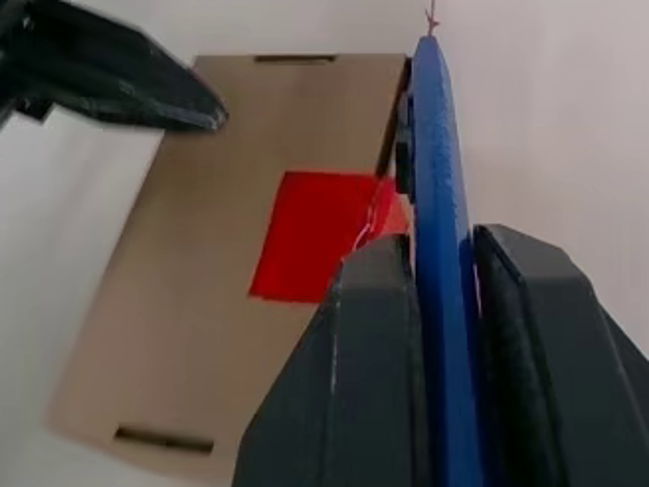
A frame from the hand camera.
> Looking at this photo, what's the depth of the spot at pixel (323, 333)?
7.3cm
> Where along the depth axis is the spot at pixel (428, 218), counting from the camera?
9.1cm
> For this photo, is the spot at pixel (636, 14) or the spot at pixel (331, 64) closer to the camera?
the spot at pixel (331, 64)
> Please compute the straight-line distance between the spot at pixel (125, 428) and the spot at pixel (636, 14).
25.8cm
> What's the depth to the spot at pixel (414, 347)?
7.0cm
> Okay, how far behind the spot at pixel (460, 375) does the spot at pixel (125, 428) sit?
16.5cm
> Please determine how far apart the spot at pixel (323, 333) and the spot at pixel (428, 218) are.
2.4cm
